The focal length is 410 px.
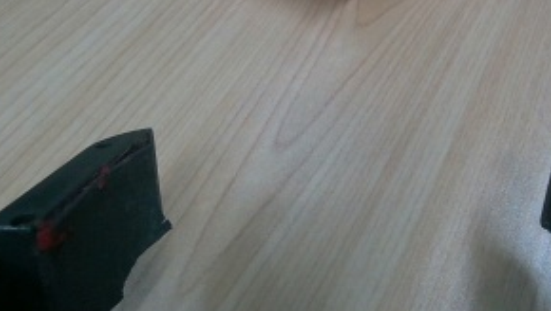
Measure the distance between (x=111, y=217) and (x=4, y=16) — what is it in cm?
16.5

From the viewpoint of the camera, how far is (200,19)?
6.65 inches

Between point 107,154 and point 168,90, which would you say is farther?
point 168,90

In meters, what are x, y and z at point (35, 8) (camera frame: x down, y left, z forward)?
(-0.067, 0.108, 0.192)

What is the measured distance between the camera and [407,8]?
0.152 meters

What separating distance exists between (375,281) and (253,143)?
0.056 metres

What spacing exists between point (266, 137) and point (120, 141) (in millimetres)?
54

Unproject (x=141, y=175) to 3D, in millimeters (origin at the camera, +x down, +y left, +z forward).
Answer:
(4, 27, 87)

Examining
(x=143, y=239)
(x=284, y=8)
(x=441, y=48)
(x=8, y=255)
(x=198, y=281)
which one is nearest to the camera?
(x=8, y=255)

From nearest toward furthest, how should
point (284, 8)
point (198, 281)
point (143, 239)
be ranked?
point (143, 239)
point (198, 281)
point (284, 8)

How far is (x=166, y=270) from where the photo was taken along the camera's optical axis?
0.117m

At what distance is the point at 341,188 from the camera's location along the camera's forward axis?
0.119 m

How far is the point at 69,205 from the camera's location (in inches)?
2.64

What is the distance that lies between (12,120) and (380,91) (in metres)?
0.132

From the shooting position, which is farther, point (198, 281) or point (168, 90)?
point (168, 90)

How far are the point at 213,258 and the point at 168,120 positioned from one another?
5.3cm

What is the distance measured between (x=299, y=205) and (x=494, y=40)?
0.091 metres

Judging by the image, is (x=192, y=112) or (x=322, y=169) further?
(x=192, y=112)

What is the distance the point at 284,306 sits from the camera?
0.106m

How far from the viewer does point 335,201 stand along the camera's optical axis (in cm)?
11.7

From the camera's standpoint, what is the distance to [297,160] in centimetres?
12.7

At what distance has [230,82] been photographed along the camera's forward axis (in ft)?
0.486

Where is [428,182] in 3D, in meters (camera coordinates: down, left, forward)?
(0.008, -0.044, 0.115)
